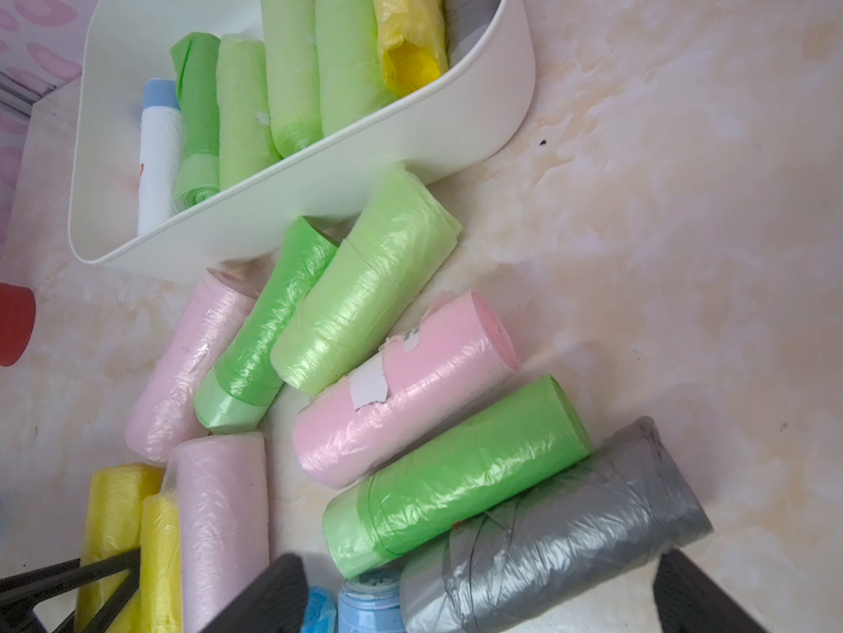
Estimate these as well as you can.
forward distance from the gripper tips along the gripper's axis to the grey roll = 5.9 centimeters
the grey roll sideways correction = Right 3.6 centimeters
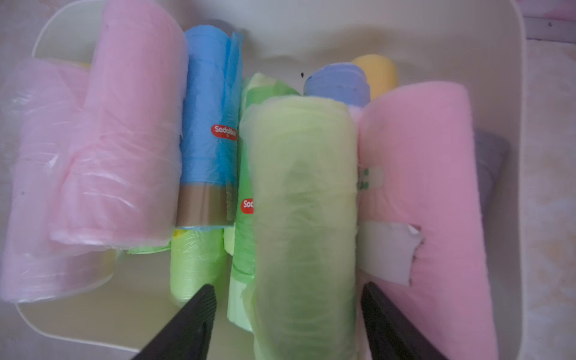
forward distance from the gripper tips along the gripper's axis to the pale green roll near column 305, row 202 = 0.6 centimeters
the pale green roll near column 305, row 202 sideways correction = Right 0.8 centimeters
